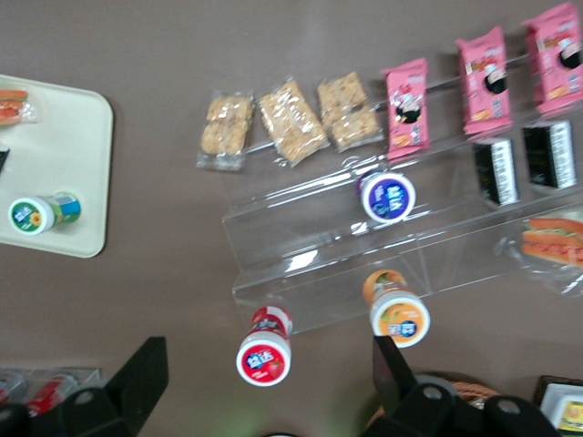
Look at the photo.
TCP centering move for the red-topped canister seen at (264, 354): 2.2 centimetres to the left and 10.8 centimetres down
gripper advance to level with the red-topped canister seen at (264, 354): 18.5 centimetres
